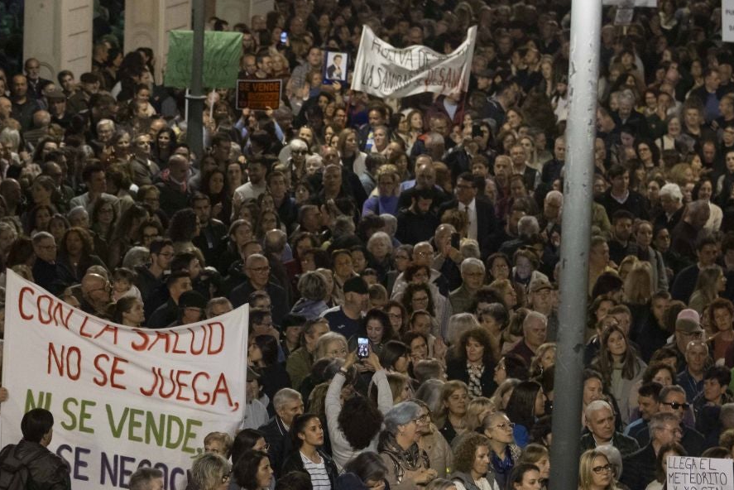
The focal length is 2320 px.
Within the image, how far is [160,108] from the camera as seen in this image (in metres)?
26.4

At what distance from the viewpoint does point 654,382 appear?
13551 millimetres

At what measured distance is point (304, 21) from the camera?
103 ft

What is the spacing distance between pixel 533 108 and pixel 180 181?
6.52 metres

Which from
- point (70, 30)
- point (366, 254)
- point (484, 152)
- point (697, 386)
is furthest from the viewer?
point (70, 30)

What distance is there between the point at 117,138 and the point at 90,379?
972cm

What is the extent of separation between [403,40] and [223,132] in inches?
289

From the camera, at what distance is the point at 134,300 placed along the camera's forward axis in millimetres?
14292

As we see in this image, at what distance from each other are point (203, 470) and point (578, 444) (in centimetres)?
341

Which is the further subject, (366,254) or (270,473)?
(366,254)

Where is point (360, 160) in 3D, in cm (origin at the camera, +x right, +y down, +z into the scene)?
(-6, -80, 2197)

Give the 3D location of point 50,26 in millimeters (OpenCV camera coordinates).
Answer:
(-4083, -2822, 29961)

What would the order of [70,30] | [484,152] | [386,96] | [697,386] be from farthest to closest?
[70,30] > [386,96] > [484,152] > [697,386]

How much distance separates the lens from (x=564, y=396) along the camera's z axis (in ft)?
28.0

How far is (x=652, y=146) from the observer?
23.0 meters

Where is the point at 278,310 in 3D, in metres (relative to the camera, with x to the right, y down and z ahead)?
(-0.62, 0.46, 16.32)

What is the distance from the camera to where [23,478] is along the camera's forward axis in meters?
11.7

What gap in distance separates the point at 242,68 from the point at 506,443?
16.3m

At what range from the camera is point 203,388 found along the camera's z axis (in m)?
12.5

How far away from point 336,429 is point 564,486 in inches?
178

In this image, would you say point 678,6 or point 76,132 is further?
point 678,6

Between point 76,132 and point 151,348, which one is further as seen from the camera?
point 76,132

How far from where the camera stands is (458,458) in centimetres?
1219
